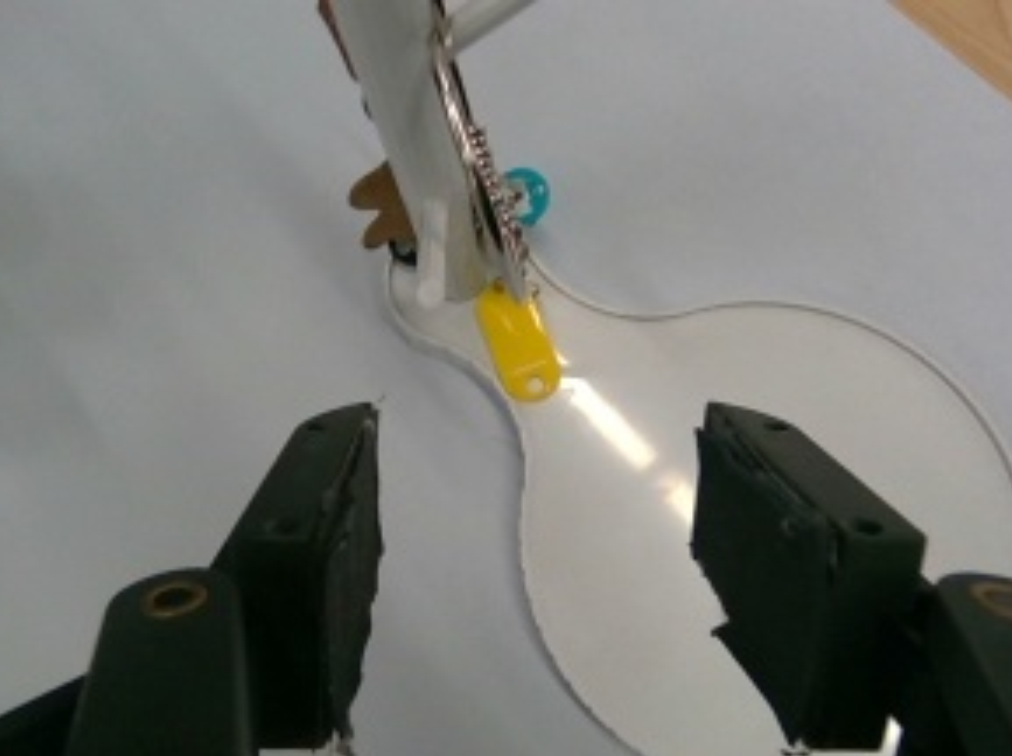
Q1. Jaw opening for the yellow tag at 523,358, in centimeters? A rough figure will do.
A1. 2 centimeters

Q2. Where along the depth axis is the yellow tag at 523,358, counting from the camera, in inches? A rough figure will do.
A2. 11 inches

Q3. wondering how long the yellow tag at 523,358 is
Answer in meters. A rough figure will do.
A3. 0.04 meters

